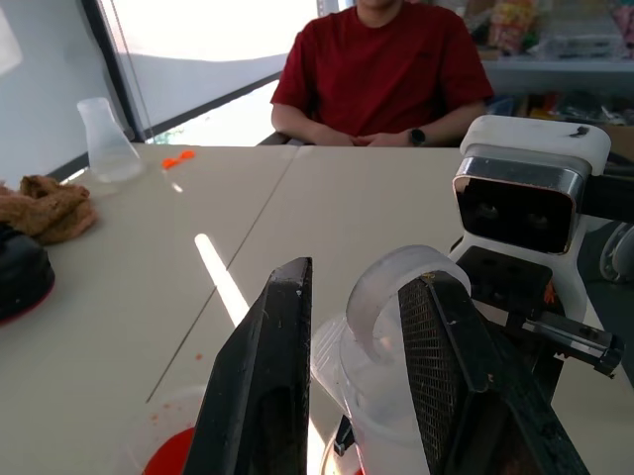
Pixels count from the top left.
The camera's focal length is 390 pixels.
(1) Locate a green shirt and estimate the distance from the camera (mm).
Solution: I don't see the green shirt anywhere in the frame.
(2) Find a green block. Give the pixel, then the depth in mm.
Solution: I can't see the green block here.
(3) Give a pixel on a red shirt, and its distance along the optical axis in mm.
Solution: 381,59, 961 millimetres
